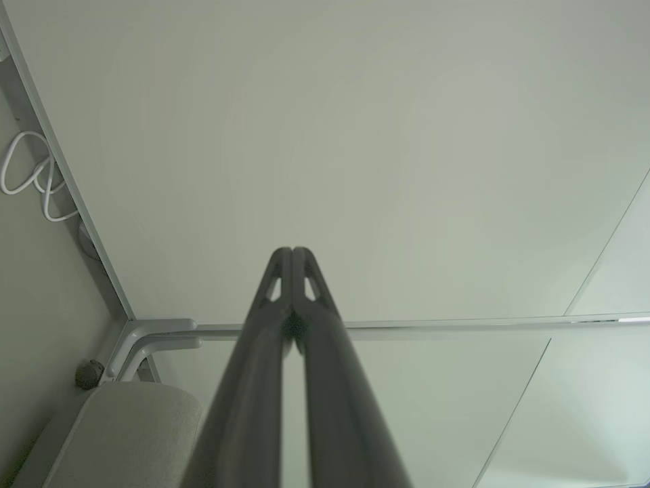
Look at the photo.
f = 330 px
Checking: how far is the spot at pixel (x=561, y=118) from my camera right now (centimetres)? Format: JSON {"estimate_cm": 62.6}
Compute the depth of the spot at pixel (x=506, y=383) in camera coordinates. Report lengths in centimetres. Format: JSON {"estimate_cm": 108.6}
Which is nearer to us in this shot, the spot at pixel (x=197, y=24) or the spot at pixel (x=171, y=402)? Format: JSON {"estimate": "spot at pixel (x=197, y=24)"}
